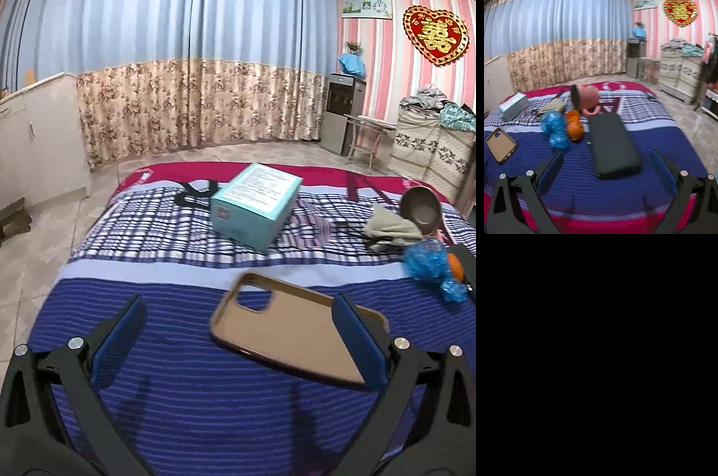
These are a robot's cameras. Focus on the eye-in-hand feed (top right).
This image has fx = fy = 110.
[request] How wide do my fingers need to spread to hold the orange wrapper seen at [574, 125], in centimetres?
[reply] 3.4 centimetres
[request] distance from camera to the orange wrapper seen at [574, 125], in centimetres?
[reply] 21.9 centimetres
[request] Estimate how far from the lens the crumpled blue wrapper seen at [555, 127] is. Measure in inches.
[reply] 8.2 inches
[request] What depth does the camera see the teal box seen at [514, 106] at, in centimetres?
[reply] 27.6 centimetres
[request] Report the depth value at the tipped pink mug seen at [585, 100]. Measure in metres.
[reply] 0.280 metres
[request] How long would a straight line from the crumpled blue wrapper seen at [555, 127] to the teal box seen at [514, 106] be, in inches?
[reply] 8.9 inches
